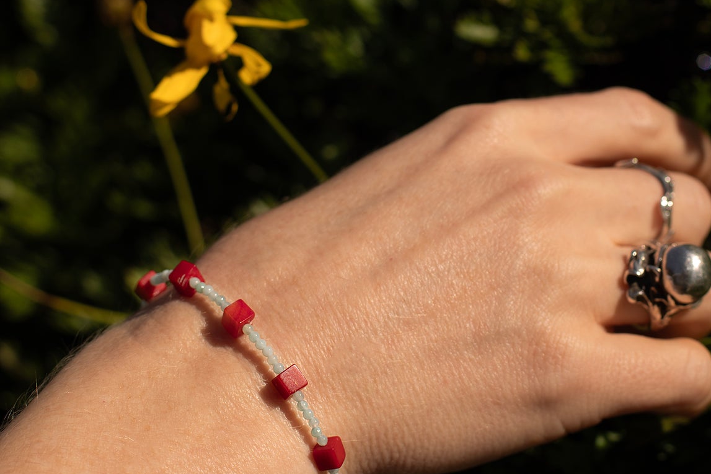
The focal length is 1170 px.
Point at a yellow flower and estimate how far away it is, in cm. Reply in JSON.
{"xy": [207, 48], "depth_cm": 24.3}
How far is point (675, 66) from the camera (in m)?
0.306
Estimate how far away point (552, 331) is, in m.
0.226
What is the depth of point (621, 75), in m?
0.308
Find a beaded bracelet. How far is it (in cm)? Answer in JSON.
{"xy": [279, 380], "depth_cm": 21.9}
